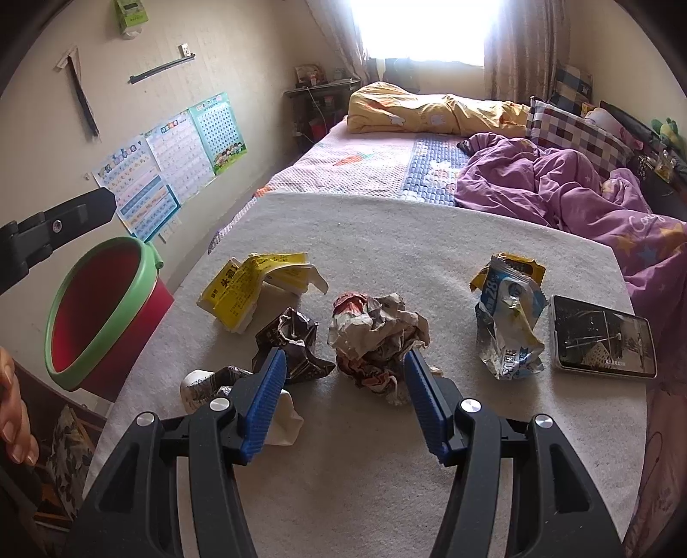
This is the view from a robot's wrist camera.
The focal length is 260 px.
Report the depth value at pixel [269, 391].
9.2 cm.

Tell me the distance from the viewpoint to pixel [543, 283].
21.3 cm.

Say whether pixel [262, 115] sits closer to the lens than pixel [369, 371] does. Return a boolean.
False

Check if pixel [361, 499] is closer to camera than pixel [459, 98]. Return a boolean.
True

